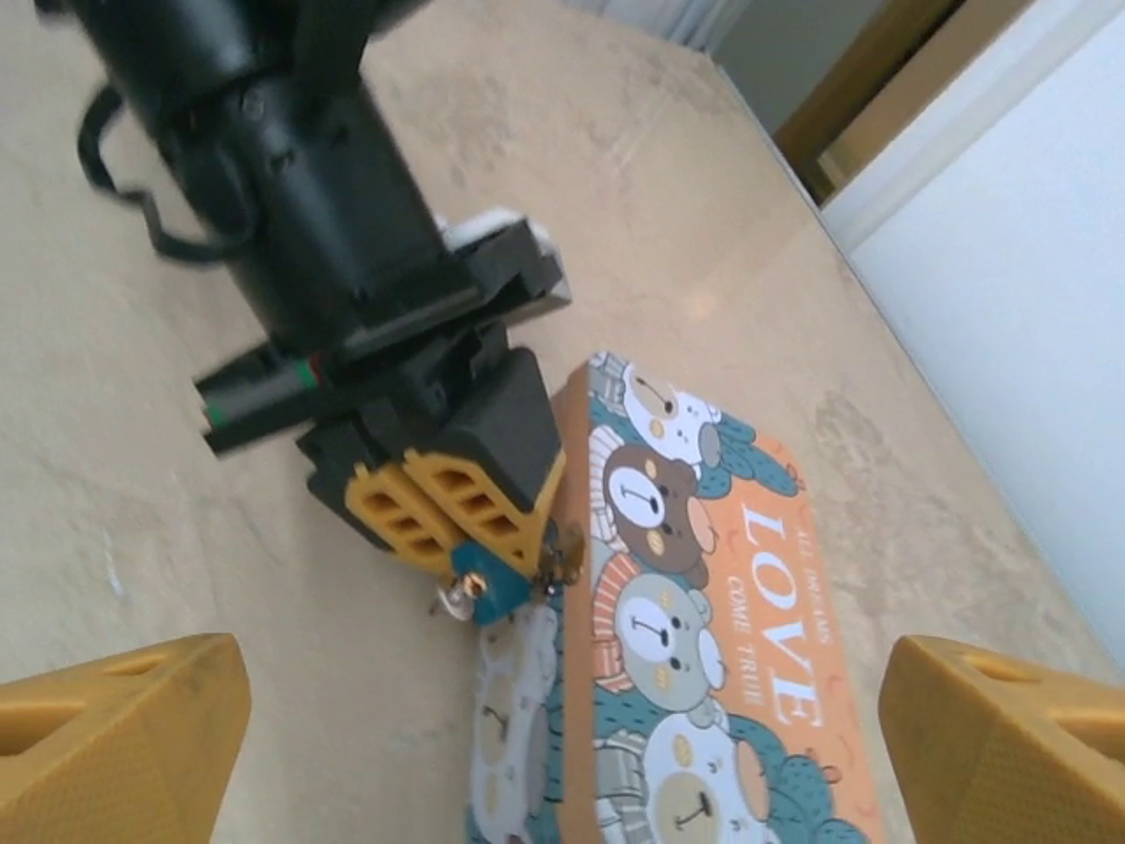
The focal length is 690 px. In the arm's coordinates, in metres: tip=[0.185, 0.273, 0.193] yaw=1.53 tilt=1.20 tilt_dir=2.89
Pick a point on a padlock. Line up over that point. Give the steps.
Padlock: pixel (479, 567)
Where the gripper would land: below the picture
Gap right in the picture: about 0.021 m
Gap up in the picture: about 0.066 m
Picture right, in the arm's axes = (cos(yaw), sin(yaw)) = (cos(1.53), sin(1.53)) = (0.041, 0.999)
Picture up, in the arm's axes = (-sin(yaw), cos(yaw)) = (-0.999, 0.041)
Move = gap right * picture right + gap up * picture up = 0.021 * (0.041, 0.999) + 0.066 * (-0.999, 0.041) = (-0.065, 0.024) m
Target = tip + move = (0.185, 0.273) + (-0.065, 0.024) = (0.120, 0.297) m
Length of the move = sqrt((-0.065)^2 + 0.024^2) = 0.069 m
Lined up to begin with (within 0.02 m)? 0.069 >= 0.02, so no
